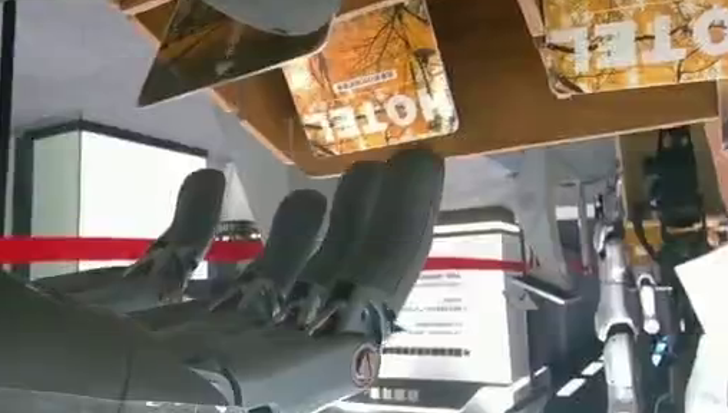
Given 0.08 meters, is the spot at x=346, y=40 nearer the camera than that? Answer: No
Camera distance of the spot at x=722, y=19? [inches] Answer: Approx. 5.6 inches
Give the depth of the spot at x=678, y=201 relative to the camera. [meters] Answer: Approx. 1.923 meters
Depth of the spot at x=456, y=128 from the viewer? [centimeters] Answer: Approx. 19.6 centimeters
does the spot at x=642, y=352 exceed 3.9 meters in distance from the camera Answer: No
